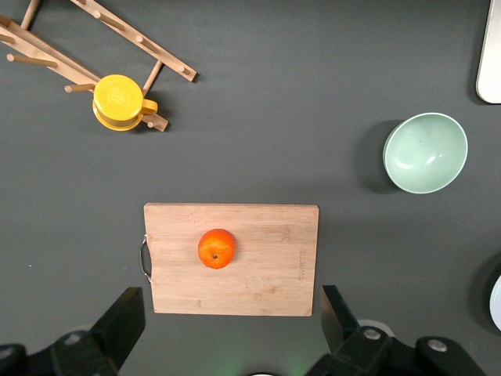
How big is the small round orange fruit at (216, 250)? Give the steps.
Physical size ≈ 7.1 cm
Endpoints: (216, 229), (216, 268)
Apparent size = 268 - 229 = 39 px
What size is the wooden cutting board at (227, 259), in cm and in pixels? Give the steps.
Physical size ≈ 32.4 cm
Endpoints: (151, 258), (315, 261)
Apparent size = √((315 - 151)² + (261 - 258)²) = 164 px
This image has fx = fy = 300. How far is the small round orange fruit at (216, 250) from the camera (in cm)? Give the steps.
Distance = focal length · physical size / apparent size = 300 · 7.1 / 39 = 54.6 cm
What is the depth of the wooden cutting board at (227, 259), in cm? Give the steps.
Distance = focal length · physical size / apparent size = 300 · 32.4 / 164 = 59.3 cm
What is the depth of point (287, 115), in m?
0.54
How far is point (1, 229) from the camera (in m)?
0.61
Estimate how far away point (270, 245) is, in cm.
58.8
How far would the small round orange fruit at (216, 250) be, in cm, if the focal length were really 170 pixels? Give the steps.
Distance = focal length · physical size / apparent size = 170 · 7.1 / 39 = 30.9 cm
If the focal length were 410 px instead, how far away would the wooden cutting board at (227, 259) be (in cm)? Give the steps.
Distance = focal length · physical size / apparent size = 410 · 32.4 / 164 = 81.0 cm
